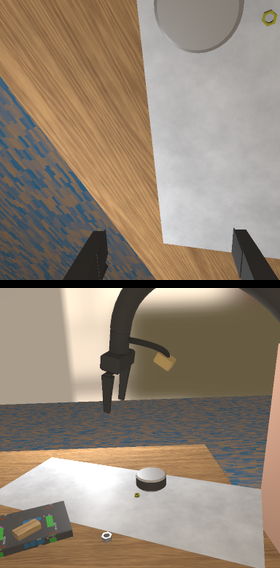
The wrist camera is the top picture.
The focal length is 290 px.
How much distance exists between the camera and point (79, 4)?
342 mm

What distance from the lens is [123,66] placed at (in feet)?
1.201

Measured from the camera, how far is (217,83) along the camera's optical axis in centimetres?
34.0

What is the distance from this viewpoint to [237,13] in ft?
0.868

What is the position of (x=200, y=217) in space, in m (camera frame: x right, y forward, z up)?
(0.100, 0.467, -0.127)

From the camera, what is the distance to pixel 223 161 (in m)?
0.396

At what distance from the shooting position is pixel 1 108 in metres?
1.467

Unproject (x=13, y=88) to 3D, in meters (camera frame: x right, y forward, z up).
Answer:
(-0.175, 0.435, 0.071)

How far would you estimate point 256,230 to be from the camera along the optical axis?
448 mm

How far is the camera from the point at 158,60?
1.141 ft

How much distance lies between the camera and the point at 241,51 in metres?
0.313

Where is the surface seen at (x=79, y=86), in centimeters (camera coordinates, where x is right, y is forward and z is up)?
(-7.9, 40.0, 7.0)
